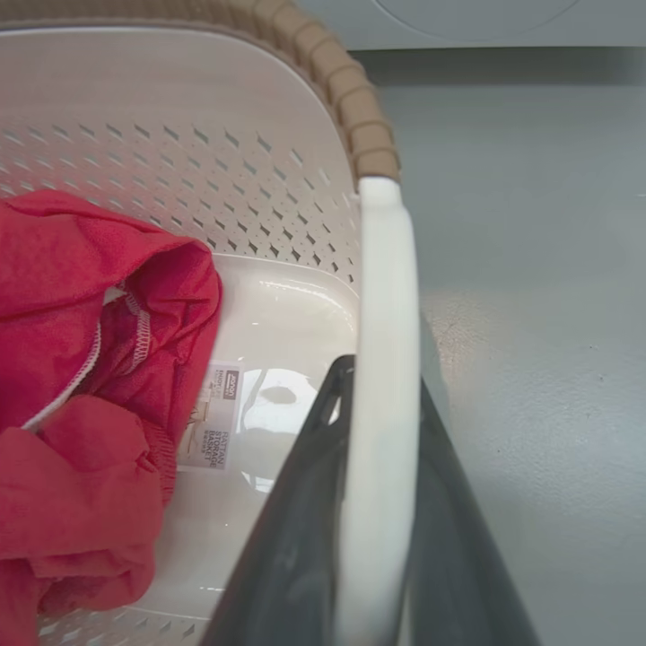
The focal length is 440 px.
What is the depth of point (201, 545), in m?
0.21
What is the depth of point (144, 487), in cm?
17.4
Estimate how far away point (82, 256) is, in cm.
18.6
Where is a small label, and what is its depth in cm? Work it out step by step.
Position in the image: (203, 449)
Edges: (199, 467), (226, 362)
Span in the image = √((226 − 199)² + (467 − 362)²) = 108 px
Real span ≈ 5.5 cm
Depth = focal length × real span / span in the image = 440 × 5.5 / 108 = 22.4 cm
